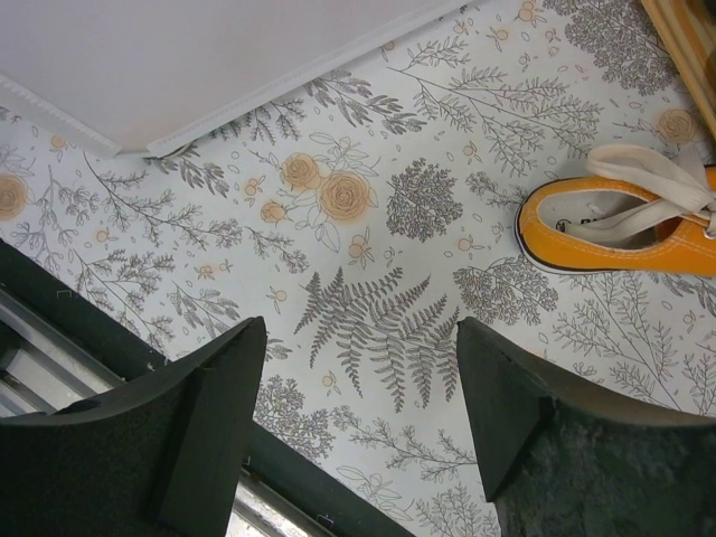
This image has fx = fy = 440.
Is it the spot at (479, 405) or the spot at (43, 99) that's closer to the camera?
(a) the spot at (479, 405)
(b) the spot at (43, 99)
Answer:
a
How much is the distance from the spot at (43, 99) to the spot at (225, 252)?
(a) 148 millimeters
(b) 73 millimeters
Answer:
a
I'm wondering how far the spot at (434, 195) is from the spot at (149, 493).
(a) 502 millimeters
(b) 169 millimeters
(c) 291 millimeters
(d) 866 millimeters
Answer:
c
